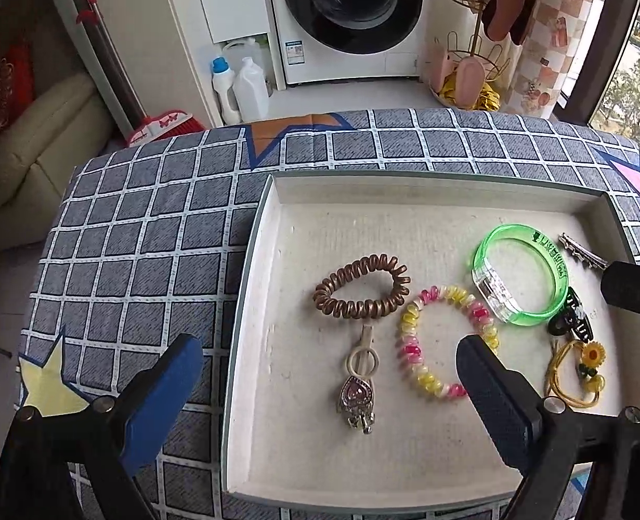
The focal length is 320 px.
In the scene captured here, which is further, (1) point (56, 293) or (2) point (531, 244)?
(1) point (56, 293)

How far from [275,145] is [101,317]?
0.713 ft

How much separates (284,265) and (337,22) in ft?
3.544

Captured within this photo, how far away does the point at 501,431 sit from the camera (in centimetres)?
7.1

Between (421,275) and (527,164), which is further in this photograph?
(527,164)

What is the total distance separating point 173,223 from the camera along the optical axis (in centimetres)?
25.3

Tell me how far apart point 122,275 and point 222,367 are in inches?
4.88

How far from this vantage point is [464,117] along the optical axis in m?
0.280

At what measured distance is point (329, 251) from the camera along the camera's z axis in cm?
22.5

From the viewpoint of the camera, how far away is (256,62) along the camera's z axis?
3.547 feet

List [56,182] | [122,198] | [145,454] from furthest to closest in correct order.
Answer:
1. [56,182]
2. [122,198]
3. [145,454]

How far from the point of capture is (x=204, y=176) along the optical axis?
0.908 feet

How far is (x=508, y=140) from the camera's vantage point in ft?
0.873

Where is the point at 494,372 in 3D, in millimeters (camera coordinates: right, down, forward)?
(52, 34, 82)

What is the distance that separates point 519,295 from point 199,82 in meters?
1.076

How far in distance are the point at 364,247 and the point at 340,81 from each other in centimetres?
126.9

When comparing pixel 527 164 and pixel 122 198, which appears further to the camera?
pixel 122 198

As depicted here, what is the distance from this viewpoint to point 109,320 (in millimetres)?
216

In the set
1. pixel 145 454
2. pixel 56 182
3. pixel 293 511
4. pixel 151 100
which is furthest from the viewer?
pixel 151 100

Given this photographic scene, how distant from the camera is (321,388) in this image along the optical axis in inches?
7.14

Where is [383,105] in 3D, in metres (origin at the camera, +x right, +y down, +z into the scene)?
(0.251, -0.607, 1.147)

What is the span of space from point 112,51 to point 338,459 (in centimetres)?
105.5

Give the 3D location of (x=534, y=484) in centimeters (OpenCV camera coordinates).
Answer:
(4.2, 4.6, 4.1)
